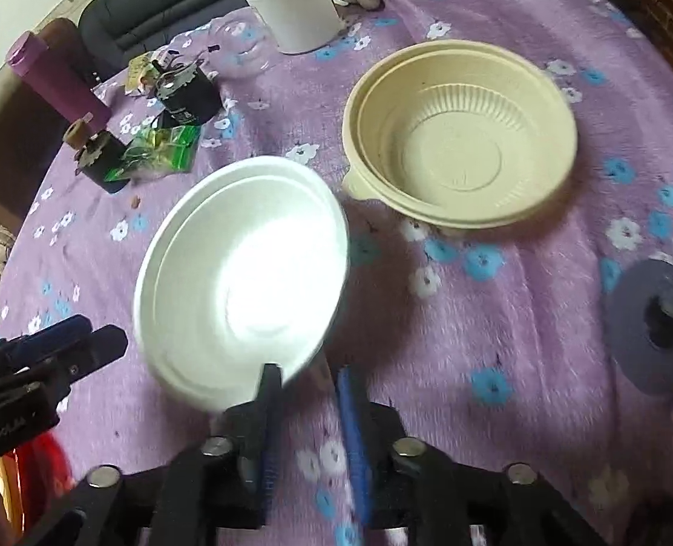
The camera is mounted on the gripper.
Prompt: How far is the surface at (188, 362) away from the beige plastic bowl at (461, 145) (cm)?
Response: 23.3

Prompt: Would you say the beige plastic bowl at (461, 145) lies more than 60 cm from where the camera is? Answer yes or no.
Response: No.

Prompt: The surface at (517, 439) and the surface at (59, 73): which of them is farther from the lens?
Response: surface at (59, 73)

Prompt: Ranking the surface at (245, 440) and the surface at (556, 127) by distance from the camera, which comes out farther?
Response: surface at (556, 127)

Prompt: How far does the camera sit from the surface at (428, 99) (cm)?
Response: 25.3

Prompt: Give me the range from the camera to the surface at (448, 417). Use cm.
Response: 18.6

